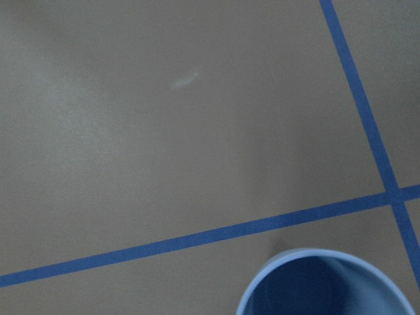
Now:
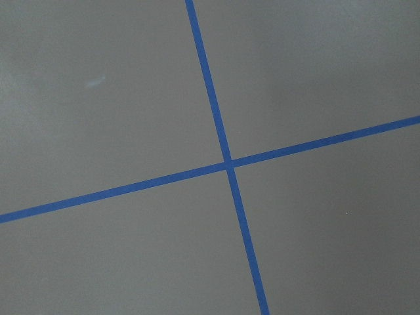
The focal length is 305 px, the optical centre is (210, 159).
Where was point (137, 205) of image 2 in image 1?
[246, 259]
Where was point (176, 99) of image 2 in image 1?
[302, 97]
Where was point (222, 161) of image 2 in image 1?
[383, 190]
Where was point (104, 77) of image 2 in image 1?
[196, 74]
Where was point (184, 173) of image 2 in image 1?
[319, 209]
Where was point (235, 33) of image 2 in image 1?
out of view
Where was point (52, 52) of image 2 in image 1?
[130, 47]
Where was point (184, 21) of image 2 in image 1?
out of view
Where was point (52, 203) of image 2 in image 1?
[124, 250]
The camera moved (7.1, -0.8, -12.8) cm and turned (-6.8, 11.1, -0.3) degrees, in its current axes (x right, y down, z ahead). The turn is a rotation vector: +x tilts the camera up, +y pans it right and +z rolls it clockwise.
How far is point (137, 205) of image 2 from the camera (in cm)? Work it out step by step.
Same point in image 1: (246, 259)
Lens distortion: small
With the camera's turn undone = (246, 259) rotated by (6.8, -11.1, 0.3) degrees = (186, 220)
Parallax in x = 186 - 137 = 49 px
Pixels from centre = 186 - 210 = -24 px
Depth = (focal length * move right - pixels from centre * move ahead) / parallax = (305 * 7.1 - (-24) * (-12.8)) / 49 = (2165.5 - 307.2) / 49 = 1858.3 / 49 = 37.9 cm
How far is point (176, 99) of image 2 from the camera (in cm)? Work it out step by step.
Same point in image 1: (302, 97)
Lens distortion: small
With the camera's turn undone = (302, 97) rotated by (6.8, -11.1, 0.3) degrees = (243, 62)
Parallax in x = 243 - 176 = 67 px
Pixels from centre = 243 - 210 = 33 px
Depth = (focal length * move right - pixels from centre * move ahead) / parallax = (305 * 7.1 - 33 * (-12.8)) / 67 = (2165.5 - (-422.4)) / 67 = 2587.9 / 67 = 38.6 cm
